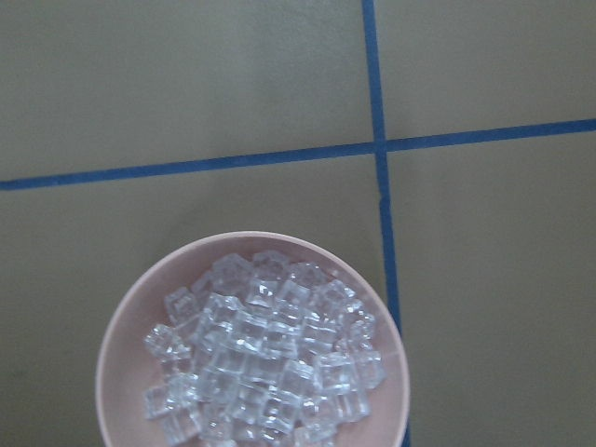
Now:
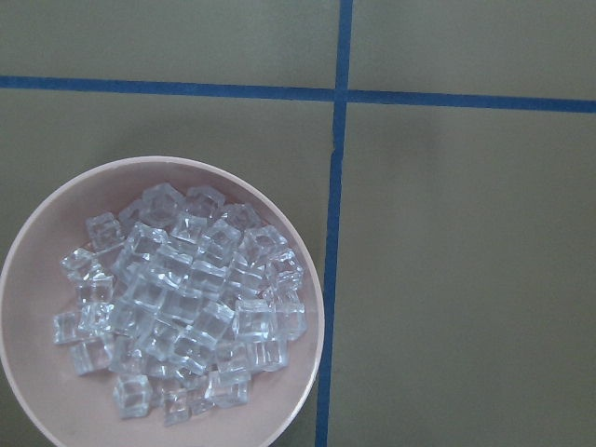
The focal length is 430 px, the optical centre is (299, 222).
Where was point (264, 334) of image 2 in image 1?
[345, 386]
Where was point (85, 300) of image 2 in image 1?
[170, 373]
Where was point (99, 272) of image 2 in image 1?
[179, 344]
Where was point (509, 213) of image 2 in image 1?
[562, 235]
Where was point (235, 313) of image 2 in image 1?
[314, 368]
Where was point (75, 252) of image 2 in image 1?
[156, 329]
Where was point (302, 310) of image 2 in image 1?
[378, 358]
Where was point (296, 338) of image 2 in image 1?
[375, 386]
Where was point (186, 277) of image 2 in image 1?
[265, 339]
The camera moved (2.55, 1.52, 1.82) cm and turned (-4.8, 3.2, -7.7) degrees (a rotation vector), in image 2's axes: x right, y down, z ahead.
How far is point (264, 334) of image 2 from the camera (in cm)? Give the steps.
Match in image 1: (345, 386)
Lens distortion: small
Without the rotation = (345, 386) rotated by (4.8, -3.2, 7.7) degrees = (301, 348)
Parallax in x = 301 - 264 = 37 px
Pixels from centre = 301 - 299 = 2 px
Depth = (focal length × move right - pixels from centre × move ahead) / parallax = (430 × 2.55 - 2 × 1.82) / 37 = (1096.5 - 3.64) / 37 = 1092.86 / 37 = 29.5 cm
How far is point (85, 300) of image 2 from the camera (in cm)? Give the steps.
Match in image 1: (170, 373)
Lens distortion: small
Without the rotation = (170, 373) rotated by (4.8, -3.2, 7.7) degrees = (130, 316)
Parallax in x = 130 - 85 = 45 px
Pixels from centre = 130 - 299 = -169 px
Depth = (focal length × move right - pixels from centre × move ahead) / parallax = (430 × 2.55 - (-169) × 1.82) / 45 = (1096.5 - (-307.58)) / 45 = 1404.08 / 45 = 31.2 cm
